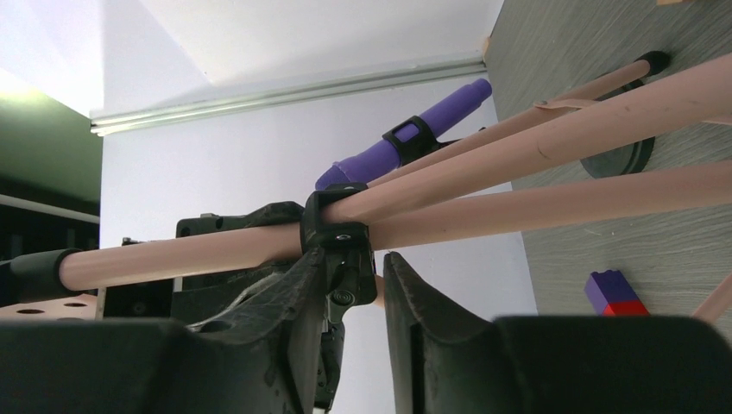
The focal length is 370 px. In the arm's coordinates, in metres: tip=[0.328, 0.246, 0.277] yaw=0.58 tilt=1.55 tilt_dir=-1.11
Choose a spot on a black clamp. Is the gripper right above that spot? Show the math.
Black clamp: pixel (423, 144)
Spot straight below the gripper: (354, 256)
Offset right in the picture ≈ 0.111 m
Offset up in the picture ≈ -0.240 m (measured parallel to the ground, though from here the point appears above the landing spot)
Picture right, in the arm's axes = (cos(yaw), sin(yaw)) = (cos(0.58), sin(0.58)) = (0.836, 0.548)
Picture up, in the arm's axes = (-sin(yaw), cos(yaw)) = (-0.548, 0.836)
Move = offset right × picture right + offset up × picture up = 0.111 × (0.836, 0.548) + (-0.240) × (-0.548, 0.836) = (0.224, -0.140) m
New position = tip + move = (0.328, 0.246) + (0.224, -0.140) = (0.552, 0.106) m
Length of the move = √(0.224² + (-0.140)²) = 0.264 m
Lined up (within 0.02 m)? 0.264 ≥ 0.02, so no
